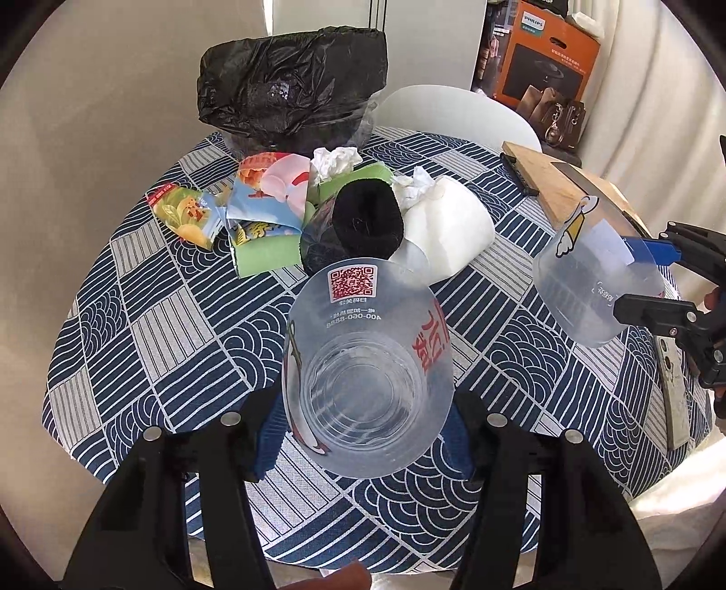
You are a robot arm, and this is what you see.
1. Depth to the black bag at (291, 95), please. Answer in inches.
Roughly 9 inches from the viewpoint.
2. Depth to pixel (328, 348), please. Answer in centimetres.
The camera is 9 centimetres from pixel (328, 348).
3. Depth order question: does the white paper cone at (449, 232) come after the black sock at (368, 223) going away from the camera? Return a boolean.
true
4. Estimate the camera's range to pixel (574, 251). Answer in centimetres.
Maybe 12 centimetres.
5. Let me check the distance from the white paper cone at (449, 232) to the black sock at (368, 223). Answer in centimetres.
About 7 centimetres, straight-line.
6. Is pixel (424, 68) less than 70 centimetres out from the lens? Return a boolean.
false
